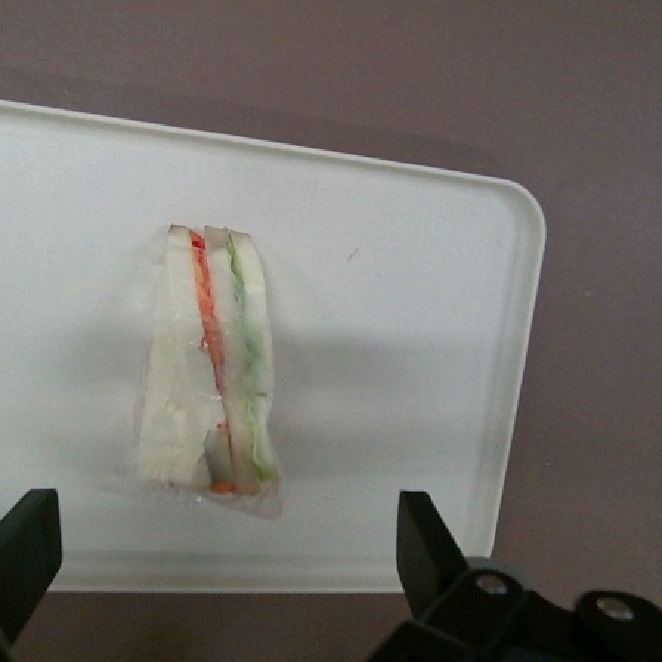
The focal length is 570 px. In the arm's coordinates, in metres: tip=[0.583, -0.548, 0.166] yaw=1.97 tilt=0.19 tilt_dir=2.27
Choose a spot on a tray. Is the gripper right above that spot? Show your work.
Tray: pixel (14, 225)
Spot straight below the gripper: (202, 383)
Error right in the image ≈ -0.093 m
Error up in the image ≈ 0.085 m
Image right, in the arm's axes = (cos(yaw), sin(yaw)) = (cos(1.97), sin(1.97)) = (-0.389, 0.921)
Image up, in the arm's axes = (-sin(yaw), cos(yaw)) = (-0.921, -0.389)
Move = error right × image right + error up × image up = -0.093 × (-0.389, 0.921) + 0.085 × (-0.921, -0.389) = (-0.042, -0.119) m
Target = tip + move = (0.583, -0.548) + (-0.042, -0.119) = (0.541, -0.667) m
Distance to move = √((-0.042)² + (-0.119)²) = 0.126 m
Lined up (within 0.02 m)? 0.126 ≥ 0.02, so no
